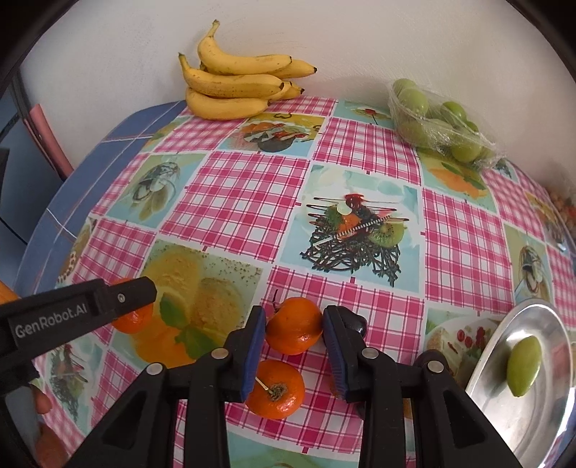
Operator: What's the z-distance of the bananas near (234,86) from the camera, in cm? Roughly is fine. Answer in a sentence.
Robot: The bananas near (234,86) has a depth from the camera of 25 cm.
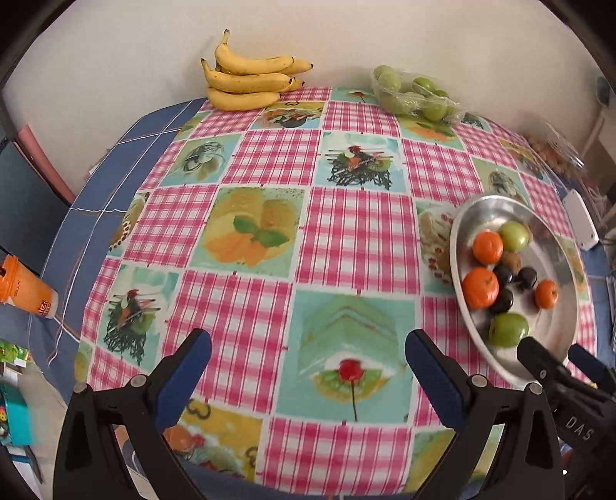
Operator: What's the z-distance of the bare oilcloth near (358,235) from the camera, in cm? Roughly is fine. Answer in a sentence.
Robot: The bare oilcloth near (358,235) has a depth from the camera of 24 cm.
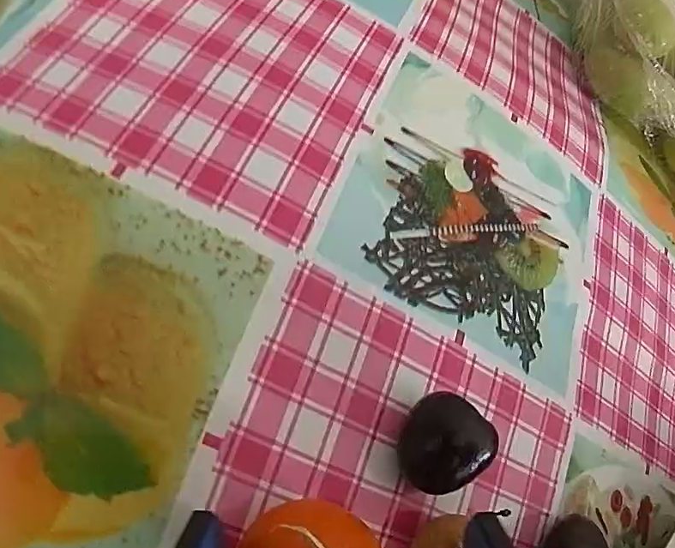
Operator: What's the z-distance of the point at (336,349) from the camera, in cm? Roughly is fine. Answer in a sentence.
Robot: The point at (336,349) has a depth from the camera of 16 cm.
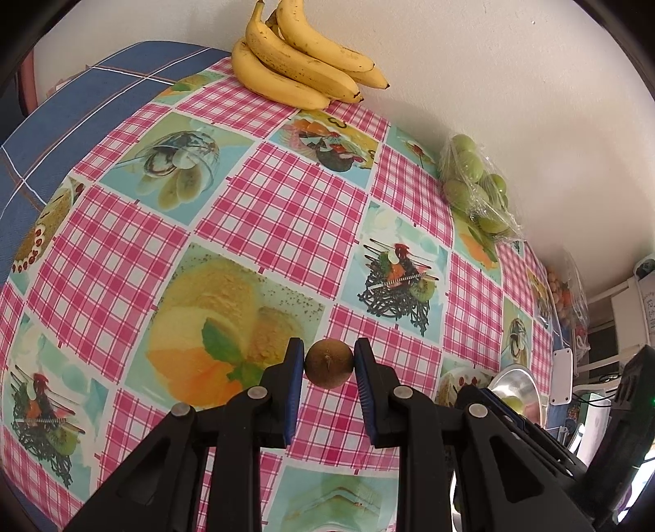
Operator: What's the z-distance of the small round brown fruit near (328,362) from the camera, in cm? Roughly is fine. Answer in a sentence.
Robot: The small round brown fruit near (328,362) has a depth from the camera of 11 cm.
